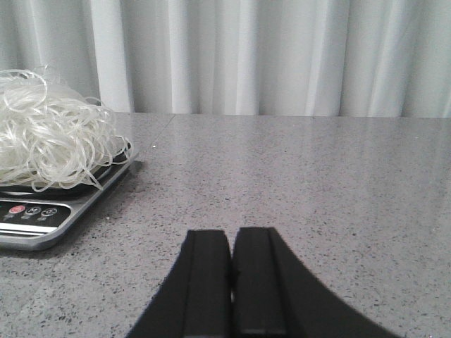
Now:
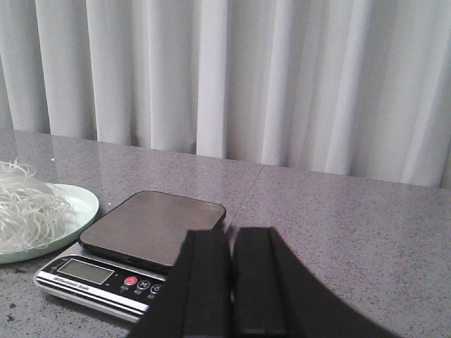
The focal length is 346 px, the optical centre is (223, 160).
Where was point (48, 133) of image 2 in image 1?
out of view
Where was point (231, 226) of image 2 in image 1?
[140, 162]
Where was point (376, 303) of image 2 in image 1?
[284, 199]
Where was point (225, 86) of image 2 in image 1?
[122, 31]
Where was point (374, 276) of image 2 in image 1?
[282, 181]
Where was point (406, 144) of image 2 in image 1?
[306, 78]
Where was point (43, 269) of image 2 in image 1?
out of view
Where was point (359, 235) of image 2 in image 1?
[268, 154]
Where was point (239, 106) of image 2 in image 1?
[142, 54]
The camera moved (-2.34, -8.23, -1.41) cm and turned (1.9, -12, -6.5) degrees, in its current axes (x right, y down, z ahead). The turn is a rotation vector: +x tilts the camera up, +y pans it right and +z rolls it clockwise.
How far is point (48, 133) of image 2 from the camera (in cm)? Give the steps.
Same point in image 1: out of view, so can't triangulate
Estimated depth ≈ 89.7 cm
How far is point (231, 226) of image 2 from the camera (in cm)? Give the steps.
Same point in image 1: (140, 162)
Lens distortion: small
Corrected for the turn = (140, 162) rotated by (-1.9, 12, 6.5) degrees = (213, 168)
Parallax in y = 168 - 226 = -58 px
Pixels from centre = 168 - 160 = 8 px
Depth = (focal length · move down - pixels from centre · move ahead) / parallax = (346 · (-8.23) - 8 · (-1.41)) / (-58) = (-2847.58 - (-11.28)) / (-58) = -2836.3 / (-58) = 48.9 cm
